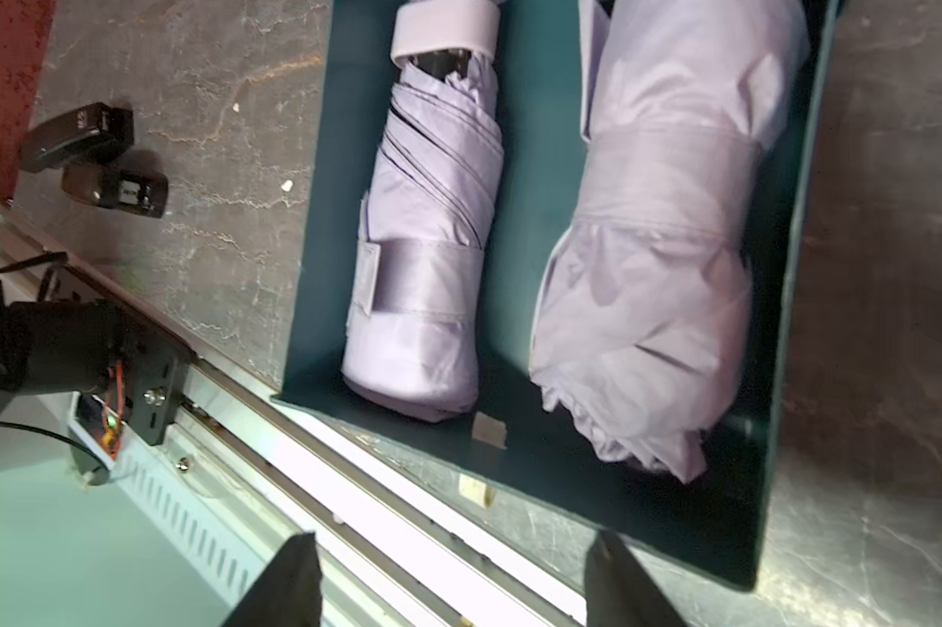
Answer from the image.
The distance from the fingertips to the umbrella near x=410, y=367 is 11.9 cm.
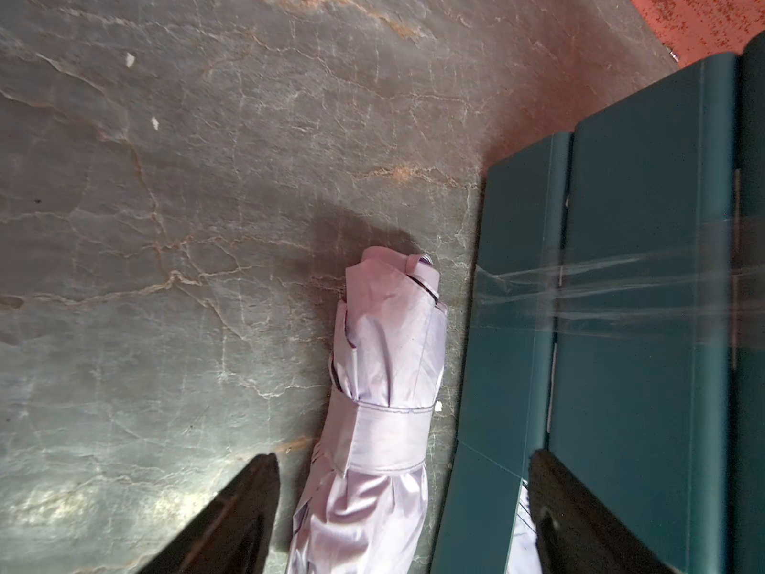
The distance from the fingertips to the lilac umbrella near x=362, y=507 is 7.0 cm.
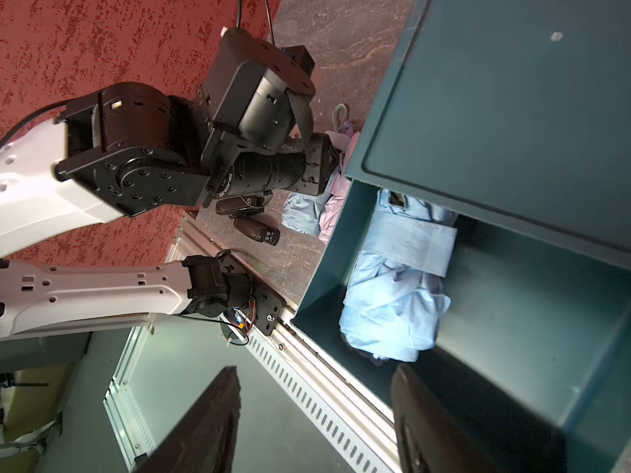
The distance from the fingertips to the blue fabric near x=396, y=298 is 10.6 cm.
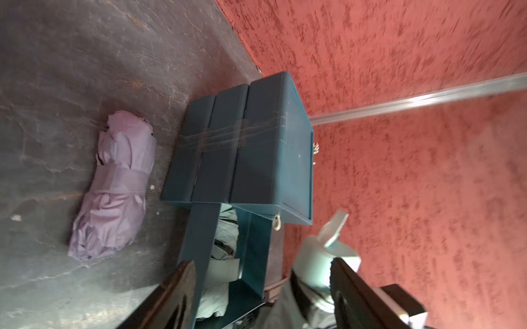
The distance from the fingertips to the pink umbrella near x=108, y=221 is 20.4 cm.
